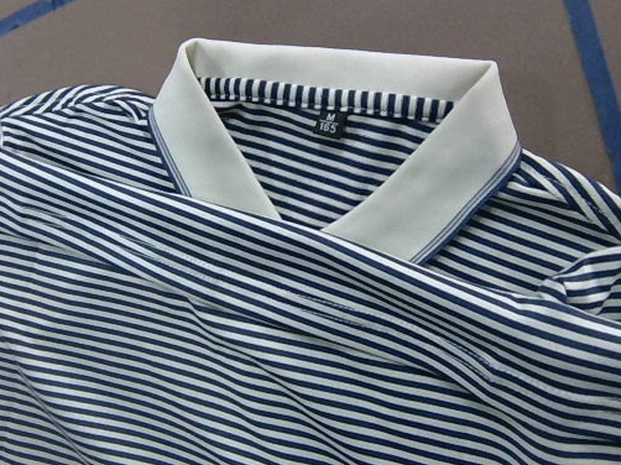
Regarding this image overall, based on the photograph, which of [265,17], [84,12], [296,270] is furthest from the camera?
[84,12]

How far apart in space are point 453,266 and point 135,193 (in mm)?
153

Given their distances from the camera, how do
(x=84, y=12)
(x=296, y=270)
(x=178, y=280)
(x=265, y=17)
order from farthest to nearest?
(x=84, y=12), (x=265, y=17), (x=178, y=280), (x=296, y=270)

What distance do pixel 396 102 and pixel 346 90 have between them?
0.024 metres

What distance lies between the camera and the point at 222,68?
0.277 m

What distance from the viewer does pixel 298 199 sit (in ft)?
0.913

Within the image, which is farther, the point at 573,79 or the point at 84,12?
the point at 84,12

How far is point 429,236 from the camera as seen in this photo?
25.3 centimetres

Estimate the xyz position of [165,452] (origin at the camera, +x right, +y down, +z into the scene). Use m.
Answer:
(-0.075, 0.114, 0.296)

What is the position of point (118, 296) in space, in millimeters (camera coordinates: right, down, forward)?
(-99, 33, 292)

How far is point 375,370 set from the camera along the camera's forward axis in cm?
25.3

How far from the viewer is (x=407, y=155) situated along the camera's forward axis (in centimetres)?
26.4

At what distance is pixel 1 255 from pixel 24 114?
0.254ft

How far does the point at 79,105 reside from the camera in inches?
11.87

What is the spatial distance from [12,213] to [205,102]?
11.8 centimetres

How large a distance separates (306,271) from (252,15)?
0.143 meters

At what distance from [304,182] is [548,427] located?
0.492 ft

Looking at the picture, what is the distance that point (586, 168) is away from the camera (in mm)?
257

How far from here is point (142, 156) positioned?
11.41 inches

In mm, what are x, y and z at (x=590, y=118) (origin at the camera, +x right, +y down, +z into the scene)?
(125, -51, 256)

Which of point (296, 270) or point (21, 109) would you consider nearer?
point (296, 270)

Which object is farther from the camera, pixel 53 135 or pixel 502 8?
pixel 53 135

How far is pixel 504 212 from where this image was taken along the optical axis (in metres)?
0.254
